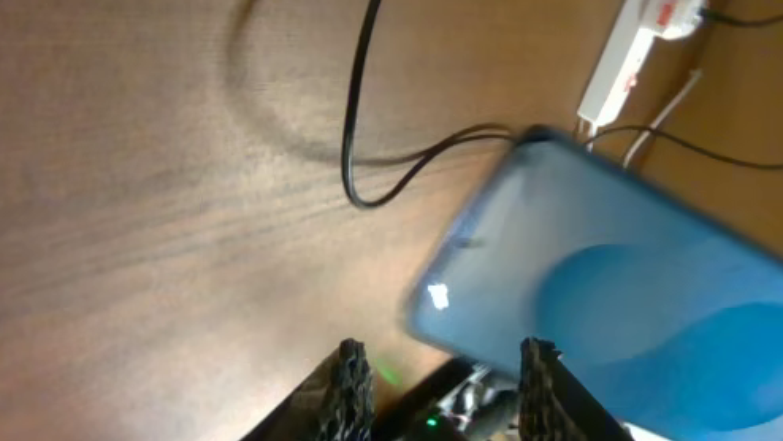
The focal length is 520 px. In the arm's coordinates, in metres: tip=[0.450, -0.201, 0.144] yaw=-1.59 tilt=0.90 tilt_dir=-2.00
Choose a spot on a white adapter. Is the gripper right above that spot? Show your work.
White adapter: pixel (660, 13)
Going straight down, the gripper lands at: (96, 71)
Gap right in the image ~ 0.404 m
Gap up in the image ~ -0.109 m, ignoring height (the point only appears above the landing spot because of the viewpoint)
Image right, in the arm's axes = (cos(yaw), sin(yaw)) = (cos(-1.59), sin(-1.59)) = (-0.019, -1.000)
Image up, in the arm's axes = (-sin(yaw), cos(yaw)) = (1.000, -0.019)
Move = gap right * image right + gap up * image up = 0.404 * (-0.019, -1.000) + (-0.109) * (1.000, -0.019) = (-0.117, -0.402) m
Target = tip + move = (0.450, -0.201) + (-0.117, -0.402) = (0.333, -0.603) m
Distance to move = sqrt((-0.117)**2 + (-0.402)**2) = 0.419 m
Lined up (within 0.02 m)? 0.419 >= 0.02, so no
